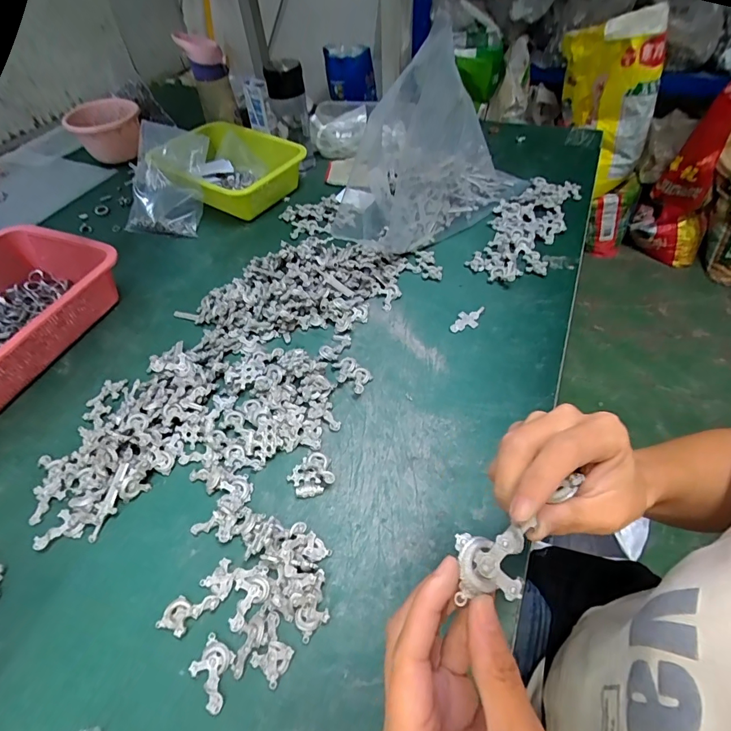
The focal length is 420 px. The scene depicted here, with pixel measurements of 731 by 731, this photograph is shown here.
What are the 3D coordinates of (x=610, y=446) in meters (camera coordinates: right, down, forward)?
(0.119, 0.039, 0.202)

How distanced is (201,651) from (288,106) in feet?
2.817

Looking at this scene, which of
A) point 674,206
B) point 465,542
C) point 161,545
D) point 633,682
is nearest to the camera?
point 465,542

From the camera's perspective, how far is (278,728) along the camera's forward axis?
317 mm

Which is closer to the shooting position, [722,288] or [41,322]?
[41,322]

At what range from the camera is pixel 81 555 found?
403 mm

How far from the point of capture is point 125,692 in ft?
1.105

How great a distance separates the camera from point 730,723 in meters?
0.171

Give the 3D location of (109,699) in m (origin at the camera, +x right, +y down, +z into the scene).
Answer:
(-0.205, 0.268, 0.334)

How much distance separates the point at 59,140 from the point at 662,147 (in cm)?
213.5

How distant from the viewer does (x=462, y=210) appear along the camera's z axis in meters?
0.699

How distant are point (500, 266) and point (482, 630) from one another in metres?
0.530

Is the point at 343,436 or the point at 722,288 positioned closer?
the point at 343,436

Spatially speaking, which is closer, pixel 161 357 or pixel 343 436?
pixel 343 436

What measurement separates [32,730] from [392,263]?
618mm

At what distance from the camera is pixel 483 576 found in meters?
0.182

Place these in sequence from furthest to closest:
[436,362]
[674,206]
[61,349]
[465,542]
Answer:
[674,206], [61,349], [436,362], [465,542]

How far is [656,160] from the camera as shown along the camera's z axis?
174.5 cm

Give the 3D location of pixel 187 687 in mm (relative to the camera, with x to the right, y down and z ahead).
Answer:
(-143, 259, 335)

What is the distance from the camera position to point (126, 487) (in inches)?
16.94

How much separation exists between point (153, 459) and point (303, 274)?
310mm

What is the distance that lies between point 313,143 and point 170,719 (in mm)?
946

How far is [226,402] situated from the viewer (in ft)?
1.646
